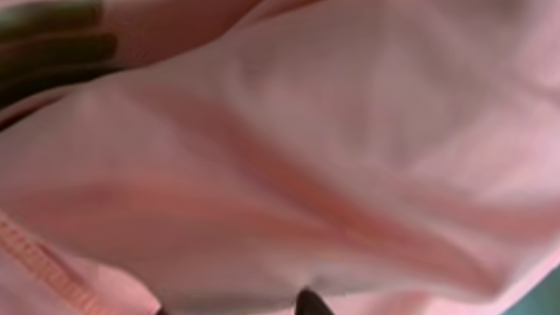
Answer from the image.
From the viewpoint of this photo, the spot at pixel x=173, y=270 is 9.2 centimetres away.
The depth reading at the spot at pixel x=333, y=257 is 9.9 centimetres.
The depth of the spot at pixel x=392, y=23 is 9.8 centimetres.
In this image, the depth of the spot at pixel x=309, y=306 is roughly 8.7 centimetres.
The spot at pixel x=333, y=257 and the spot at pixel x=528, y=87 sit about 5.4 centimetres from each other.
